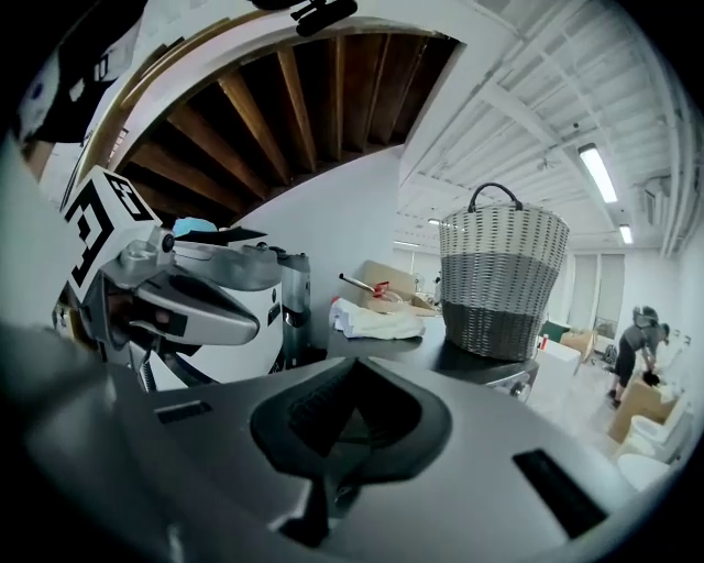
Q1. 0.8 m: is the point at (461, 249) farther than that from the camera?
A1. no

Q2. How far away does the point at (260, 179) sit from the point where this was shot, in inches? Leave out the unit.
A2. 49.0

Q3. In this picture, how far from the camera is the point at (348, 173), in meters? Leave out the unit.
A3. 1.544

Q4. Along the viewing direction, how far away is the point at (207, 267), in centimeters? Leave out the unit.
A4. 31.5

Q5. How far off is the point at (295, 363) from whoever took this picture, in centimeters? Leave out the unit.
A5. 107.9

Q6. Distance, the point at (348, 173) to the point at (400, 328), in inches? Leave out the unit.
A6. 64.2

